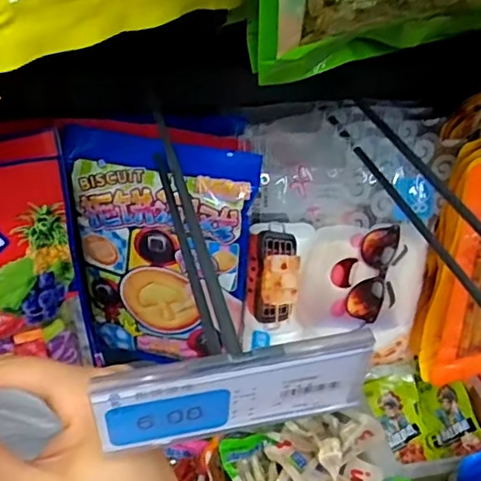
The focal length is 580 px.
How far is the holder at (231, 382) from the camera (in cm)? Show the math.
Edges: (94, 417), (368, 368)
Real size ≈ 10.3 cm
Apparent size = √((368 − 94)² + (417 − 368)²) = 278 px
Distance from the camera = focal length × real size / apparent size = 580 × 10.3 / 278 = 21.5 cm
